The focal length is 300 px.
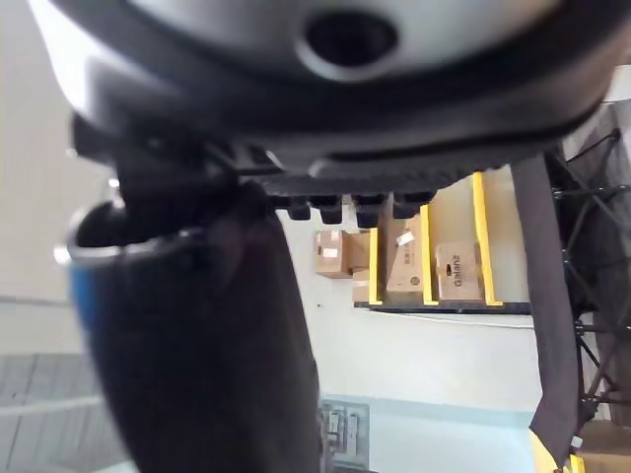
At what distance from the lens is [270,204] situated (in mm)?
70

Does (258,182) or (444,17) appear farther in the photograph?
(258,182)

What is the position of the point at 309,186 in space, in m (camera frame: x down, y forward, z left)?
(-0.014, 0.076, 0.003)

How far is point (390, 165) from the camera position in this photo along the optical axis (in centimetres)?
6.0

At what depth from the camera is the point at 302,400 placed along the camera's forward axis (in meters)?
0.07

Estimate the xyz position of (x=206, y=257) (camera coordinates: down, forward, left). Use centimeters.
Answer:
(0.3, 5.5, 2.1)

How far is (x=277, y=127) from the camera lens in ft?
0.17

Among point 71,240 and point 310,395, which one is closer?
point 71,240

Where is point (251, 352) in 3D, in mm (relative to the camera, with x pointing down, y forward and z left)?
(23, 62, 14)

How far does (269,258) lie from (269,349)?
2.0 centimetres

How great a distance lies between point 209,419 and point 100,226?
0.141 feet

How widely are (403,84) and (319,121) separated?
0.049 feet

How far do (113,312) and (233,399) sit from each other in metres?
0.03

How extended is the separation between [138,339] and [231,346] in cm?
1.6

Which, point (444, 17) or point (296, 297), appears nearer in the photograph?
point (444, 17)

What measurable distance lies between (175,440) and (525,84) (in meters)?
0.09

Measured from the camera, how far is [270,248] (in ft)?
0.22

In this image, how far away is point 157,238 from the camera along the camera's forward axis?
0.05 meters

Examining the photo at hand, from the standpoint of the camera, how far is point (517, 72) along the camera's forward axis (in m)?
0.05

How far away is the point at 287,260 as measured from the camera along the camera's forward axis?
0.239ft

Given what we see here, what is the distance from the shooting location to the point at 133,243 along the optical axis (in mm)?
53
